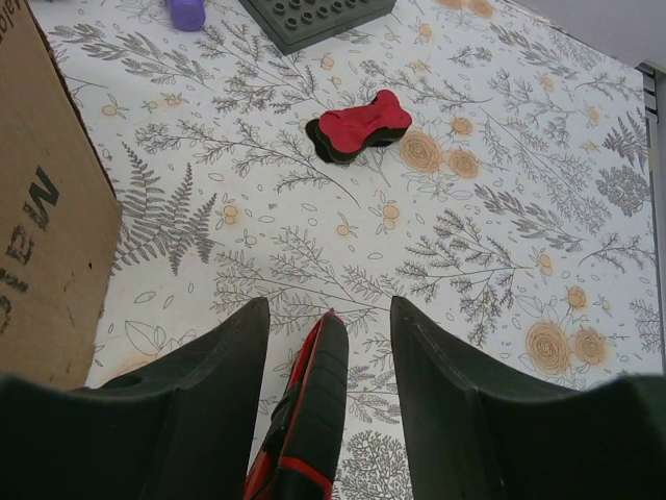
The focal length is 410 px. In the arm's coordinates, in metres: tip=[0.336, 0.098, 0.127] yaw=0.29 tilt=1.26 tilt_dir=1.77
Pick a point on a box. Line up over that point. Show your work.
Box: at (58, 207)
Spot straight below the gripper: (281, 352)
Error right in the picture ~ -0.104 m
Error up in the picture ~ 0.037 m
Picture right, in the arm's axes = (cos(yaw), sin(yaw)) = (cos(0.29), sin(0.29)) = (0.958, 0.286)
Picture up, in the arm's axes = (-sin(yaw), cos(yaw)) = (-0.286, 0.958)
Move = error right * picture right + error up * picture up = -0.104 * (0.958, 0.286) + 0.037 * (-0.286, 0.958) = (-0.110, 0.006) m
Goal = tip + move = (0.336, 0.098) + (-0.110, 0.006) = (0.226, 0.104) m
Distance to move = sqrt((-0.110)**2 + 0.006**2) = 0.110 m
Lined up before the move (within 0.02 m)? 0.110 >= 0.02, so no
